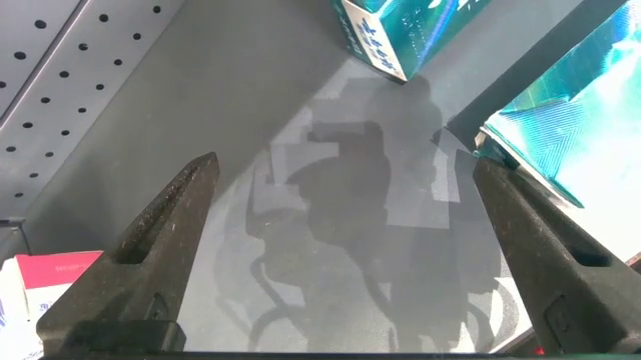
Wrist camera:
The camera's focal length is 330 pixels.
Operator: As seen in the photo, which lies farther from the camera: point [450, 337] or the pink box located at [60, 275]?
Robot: pink box located at [60, 275]
